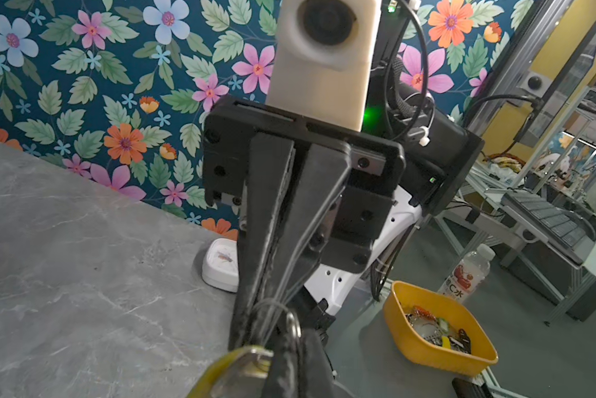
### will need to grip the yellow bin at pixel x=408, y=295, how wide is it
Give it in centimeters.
26 cm.

